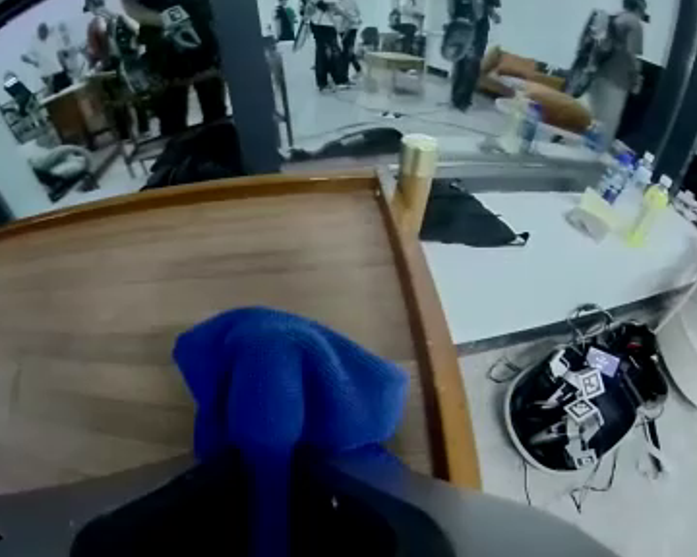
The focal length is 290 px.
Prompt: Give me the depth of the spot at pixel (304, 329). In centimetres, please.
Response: 10.4

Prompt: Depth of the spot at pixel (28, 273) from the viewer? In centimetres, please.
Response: 16.4

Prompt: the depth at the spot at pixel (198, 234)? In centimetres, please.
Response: 19.3

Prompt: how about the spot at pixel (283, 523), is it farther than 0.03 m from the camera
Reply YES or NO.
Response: YES

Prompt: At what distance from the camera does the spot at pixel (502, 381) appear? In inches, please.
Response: 32.8

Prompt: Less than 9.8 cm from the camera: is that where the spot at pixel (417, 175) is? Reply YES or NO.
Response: NO

